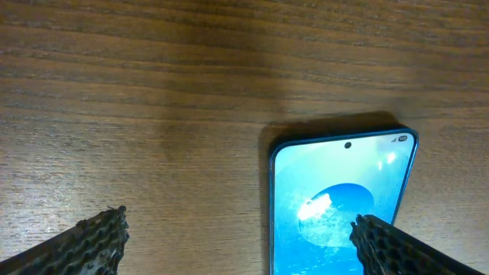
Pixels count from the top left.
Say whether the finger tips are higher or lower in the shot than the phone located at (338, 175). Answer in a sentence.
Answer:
In the shot, the finger tips appear lower than the phone located at (338, 175).
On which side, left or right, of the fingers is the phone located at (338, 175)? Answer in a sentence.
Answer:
To center on the phone located at (338, 175), the arm must translate right.
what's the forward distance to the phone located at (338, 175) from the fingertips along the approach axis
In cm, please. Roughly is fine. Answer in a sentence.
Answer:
The fingertips would come level with the phone located at (338, 175) after a forward move of 3 cm.
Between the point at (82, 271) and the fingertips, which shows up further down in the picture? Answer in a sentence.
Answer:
In the picture, the point at (82, 271) appears further down.
